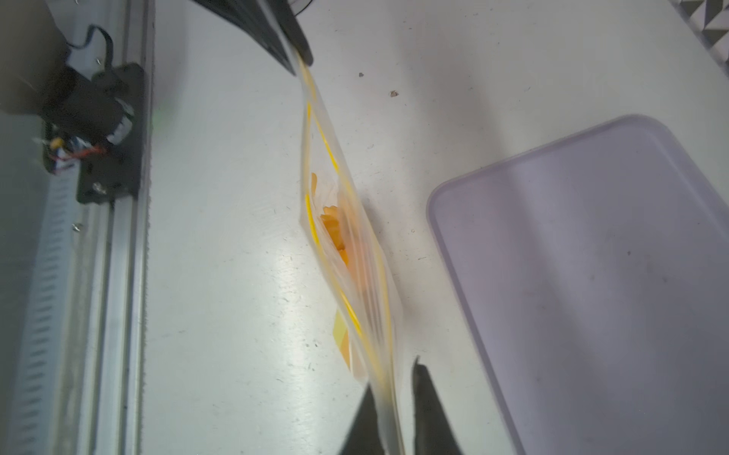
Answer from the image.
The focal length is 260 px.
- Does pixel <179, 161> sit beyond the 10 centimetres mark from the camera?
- yes
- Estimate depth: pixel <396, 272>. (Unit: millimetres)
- ~271 millimetres
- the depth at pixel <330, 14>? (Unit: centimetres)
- ~38.8 centimetres
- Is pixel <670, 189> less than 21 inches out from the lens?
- yes
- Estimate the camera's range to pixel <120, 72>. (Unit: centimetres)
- ~36.7 centimetres
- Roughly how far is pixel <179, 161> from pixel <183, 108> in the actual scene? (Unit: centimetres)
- ~8.2 centimetres
